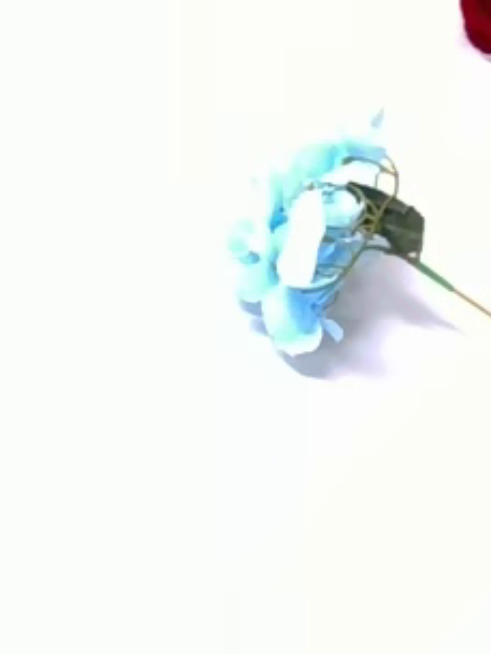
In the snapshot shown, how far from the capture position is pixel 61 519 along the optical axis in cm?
42.0

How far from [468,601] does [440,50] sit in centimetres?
46.5

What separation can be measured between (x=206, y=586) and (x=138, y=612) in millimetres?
37

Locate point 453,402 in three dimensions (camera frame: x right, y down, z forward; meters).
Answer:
(0.130, 0.047, 0.517)

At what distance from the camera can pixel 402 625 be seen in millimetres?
426

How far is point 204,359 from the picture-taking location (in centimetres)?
49.3

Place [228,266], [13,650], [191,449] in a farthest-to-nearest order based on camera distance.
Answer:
[228,266] → [191,449] → [13,650]

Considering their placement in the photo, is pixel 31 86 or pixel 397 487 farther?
pixel 31 86

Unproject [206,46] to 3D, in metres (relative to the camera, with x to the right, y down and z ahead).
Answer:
(-0.026, -0.199, 0.647)

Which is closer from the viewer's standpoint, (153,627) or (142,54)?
(153,627)

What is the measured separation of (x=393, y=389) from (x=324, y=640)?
165mm

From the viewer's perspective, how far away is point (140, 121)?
1.933ft

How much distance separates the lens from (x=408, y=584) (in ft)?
1.442

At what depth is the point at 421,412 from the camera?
19.93 inches

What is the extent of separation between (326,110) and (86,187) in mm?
196

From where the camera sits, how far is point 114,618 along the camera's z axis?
1.302ft

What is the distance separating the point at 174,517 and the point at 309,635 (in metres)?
0.093

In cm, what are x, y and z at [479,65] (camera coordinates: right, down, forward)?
(19.3, -21.3, 71.8)

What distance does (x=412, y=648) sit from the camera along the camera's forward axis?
16.51 inches

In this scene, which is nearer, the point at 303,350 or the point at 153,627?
the point at 153,627

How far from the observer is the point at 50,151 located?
55.6cm

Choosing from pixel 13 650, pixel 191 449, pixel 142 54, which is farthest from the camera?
pixel 142 54

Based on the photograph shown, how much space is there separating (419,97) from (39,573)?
46.5 cm
